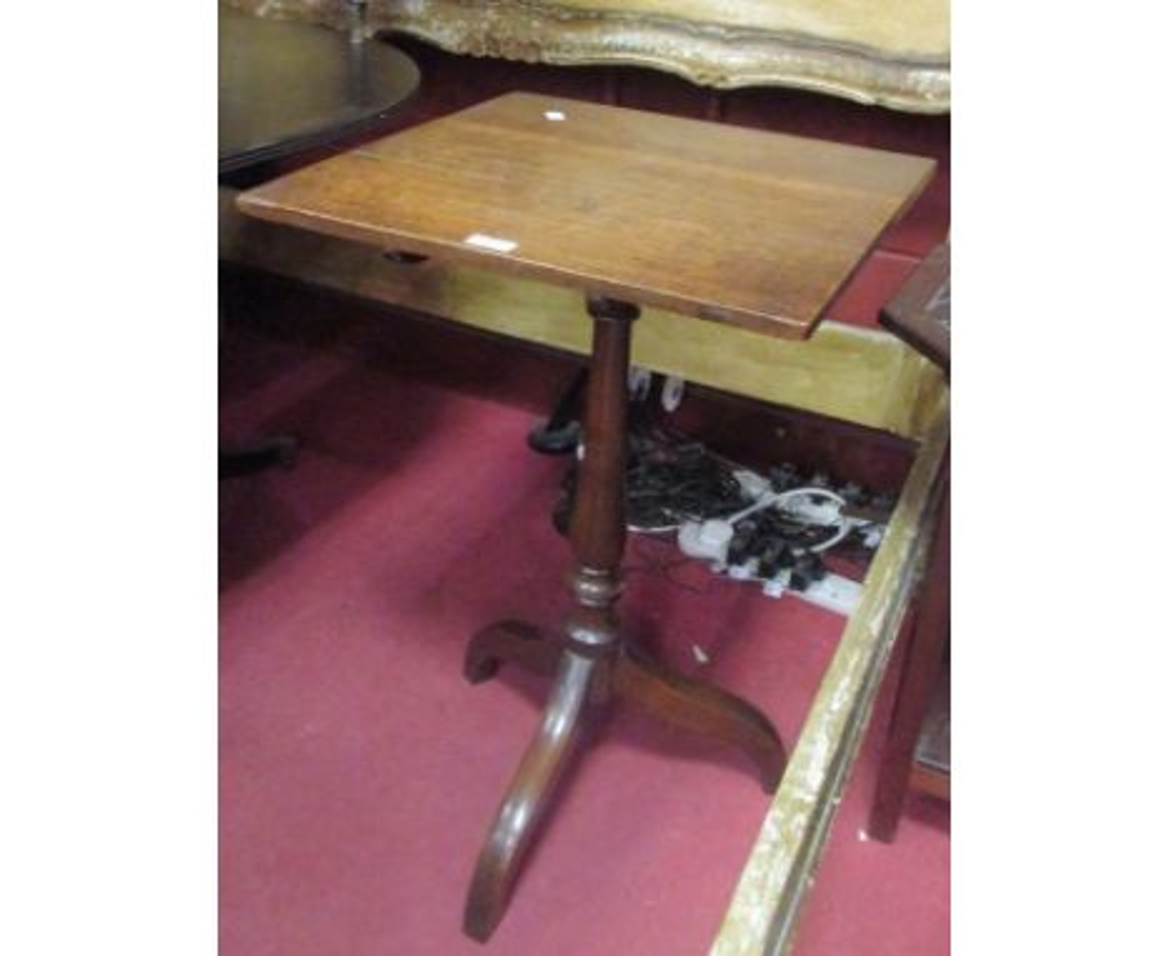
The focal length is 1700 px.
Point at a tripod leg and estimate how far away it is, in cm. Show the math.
Position in the image: (526, 799)
Endpoints: (471, 937), (584, 659)
Span in the image = sqrt((584 - 471)**2 + (937 - 659)**2) = 300 px
True span ~ 29.1 cm
Depth = focal length * true span / span in the image = 1700 * 29.1 / 300 = 164.9 cm
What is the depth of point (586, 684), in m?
1.733
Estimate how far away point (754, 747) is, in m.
1.761
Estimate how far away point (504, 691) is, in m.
1.889
